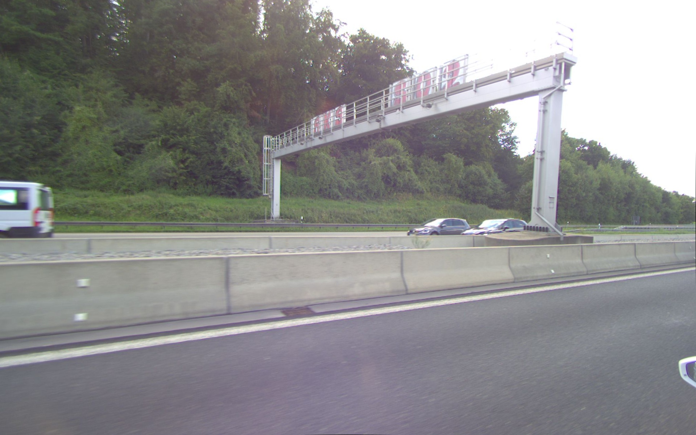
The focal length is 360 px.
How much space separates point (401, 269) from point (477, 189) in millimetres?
62831

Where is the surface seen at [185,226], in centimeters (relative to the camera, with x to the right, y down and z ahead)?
(-1319, 51, 2857)

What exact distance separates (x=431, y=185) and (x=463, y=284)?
55333 millimetres

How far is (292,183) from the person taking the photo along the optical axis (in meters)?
47.6

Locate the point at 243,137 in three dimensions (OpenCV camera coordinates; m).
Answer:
(-13.24, -9.78, 44.28)

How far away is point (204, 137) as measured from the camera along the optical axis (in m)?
44.1

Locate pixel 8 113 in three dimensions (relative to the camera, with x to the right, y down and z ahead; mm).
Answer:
(-32000, -9592, 33346)

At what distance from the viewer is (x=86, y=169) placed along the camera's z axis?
36.4m

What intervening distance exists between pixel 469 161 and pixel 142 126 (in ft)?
196

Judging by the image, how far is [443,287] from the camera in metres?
7.77

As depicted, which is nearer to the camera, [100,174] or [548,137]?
[548,137]

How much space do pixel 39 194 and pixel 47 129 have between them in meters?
32.2

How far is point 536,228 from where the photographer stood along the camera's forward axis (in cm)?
1176

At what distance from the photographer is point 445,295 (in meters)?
6.88

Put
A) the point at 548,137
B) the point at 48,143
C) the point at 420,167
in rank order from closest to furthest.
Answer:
the point at 548,137 < the point at 48,143 < the point at 420,167

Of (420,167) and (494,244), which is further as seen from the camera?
(420,167)

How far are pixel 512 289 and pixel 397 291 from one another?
2.62m

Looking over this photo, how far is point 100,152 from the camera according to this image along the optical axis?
123 ft

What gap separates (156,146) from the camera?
133ft

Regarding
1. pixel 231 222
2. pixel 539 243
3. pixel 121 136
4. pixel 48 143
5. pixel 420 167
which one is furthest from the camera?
pixel 420 167

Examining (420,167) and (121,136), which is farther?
(420,167)

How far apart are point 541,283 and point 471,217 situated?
4804 centimetres

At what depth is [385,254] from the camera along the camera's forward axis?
724 cm
